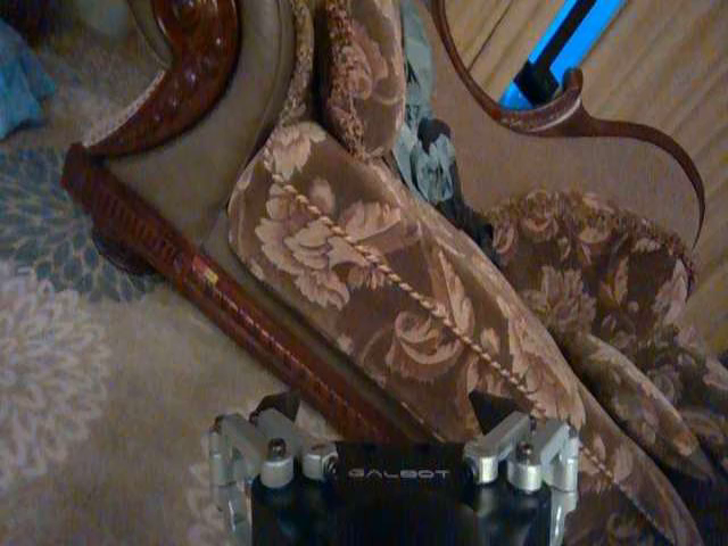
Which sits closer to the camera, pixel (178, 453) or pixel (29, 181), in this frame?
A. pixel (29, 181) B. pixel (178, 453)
B. pixel (178, 453)
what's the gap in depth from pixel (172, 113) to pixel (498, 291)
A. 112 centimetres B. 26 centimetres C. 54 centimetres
B. 26 centimetres
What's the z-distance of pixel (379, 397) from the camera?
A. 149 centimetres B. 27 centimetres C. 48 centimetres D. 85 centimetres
D. 85 centimetres
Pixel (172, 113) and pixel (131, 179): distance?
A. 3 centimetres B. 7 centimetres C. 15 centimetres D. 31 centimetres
C. 15 centimetres
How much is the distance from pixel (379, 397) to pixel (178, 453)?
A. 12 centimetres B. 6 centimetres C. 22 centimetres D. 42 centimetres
D. 42 centimetres
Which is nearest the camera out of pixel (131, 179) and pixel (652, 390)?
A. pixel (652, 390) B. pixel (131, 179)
B. pixel (131, 179)
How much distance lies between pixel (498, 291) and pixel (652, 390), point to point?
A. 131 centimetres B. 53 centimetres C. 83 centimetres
B. 53 centimetres
